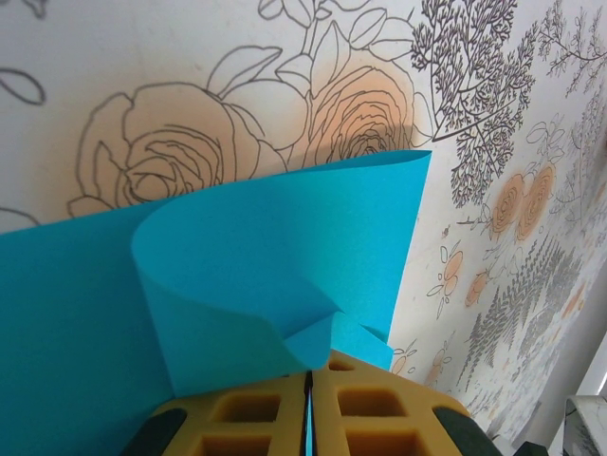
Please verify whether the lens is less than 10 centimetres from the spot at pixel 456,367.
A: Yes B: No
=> B
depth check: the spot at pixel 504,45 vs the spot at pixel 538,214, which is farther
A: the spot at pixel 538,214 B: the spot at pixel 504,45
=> A
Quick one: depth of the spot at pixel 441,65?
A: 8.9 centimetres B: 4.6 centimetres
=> A
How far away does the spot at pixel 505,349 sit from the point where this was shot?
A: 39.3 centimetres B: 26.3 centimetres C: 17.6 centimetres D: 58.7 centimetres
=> B
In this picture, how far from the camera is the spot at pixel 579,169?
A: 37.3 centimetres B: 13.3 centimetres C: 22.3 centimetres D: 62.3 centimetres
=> C
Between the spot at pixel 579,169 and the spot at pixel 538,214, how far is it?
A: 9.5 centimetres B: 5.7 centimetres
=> B
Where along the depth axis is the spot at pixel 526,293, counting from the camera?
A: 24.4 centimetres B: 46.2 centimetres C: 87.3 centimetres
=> A
